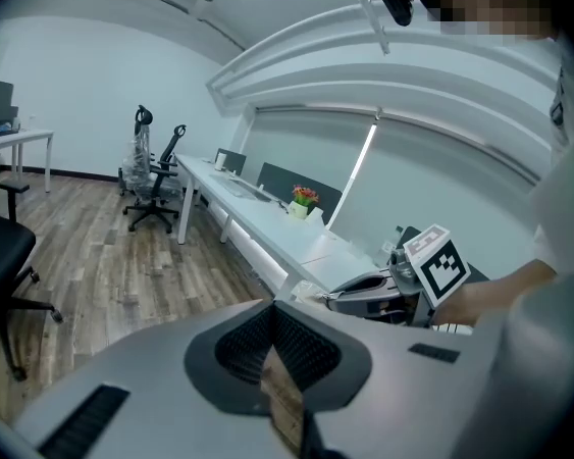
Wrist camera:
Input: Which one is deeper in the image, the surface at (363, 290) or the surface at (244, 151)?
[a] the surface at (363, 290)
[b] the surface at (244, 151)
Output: [b]
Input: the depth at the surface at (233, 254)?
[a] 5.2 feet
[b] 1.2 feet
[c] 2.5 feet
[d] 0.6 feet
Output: [a]
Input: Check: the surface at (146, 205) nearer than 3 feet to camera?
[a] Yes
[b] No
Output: [b]
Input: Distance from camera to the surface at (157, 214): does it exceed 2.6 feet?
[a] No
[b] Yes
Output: [b]
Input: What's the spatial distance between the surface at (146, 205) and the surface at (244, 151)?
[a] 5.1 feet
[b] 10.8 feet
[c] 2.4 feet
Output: [a]
